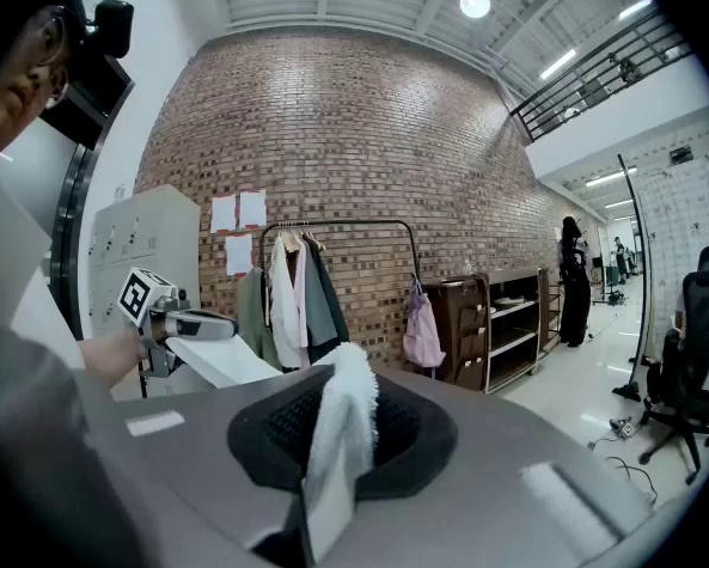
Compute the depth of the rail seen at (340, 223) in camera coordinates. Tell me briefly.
The rail seen at (340, 223) has a depth from the camera of 1.25 m.
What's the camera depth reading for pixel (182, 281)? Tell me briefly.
The camera is separated from pixel (182, 281) by 0.94 m.
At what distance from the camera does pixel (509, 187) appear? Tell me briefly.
The camera sees pixel (509, 187) at a depth of 1.78 m.
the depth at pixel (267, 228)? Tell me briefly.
Pixel (267, 228) appears at a camera distance of 1.06 m.
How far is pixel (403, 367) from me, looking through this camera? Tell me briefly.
Looking through the camera, pixel (403, 367) is about 1.50 m away.
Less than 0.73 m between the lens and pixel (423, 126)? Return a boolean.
False
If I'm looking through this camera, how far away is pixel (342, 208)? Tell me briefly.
The z-distance from the camera to pixel (342, 208) is 1.37 m.
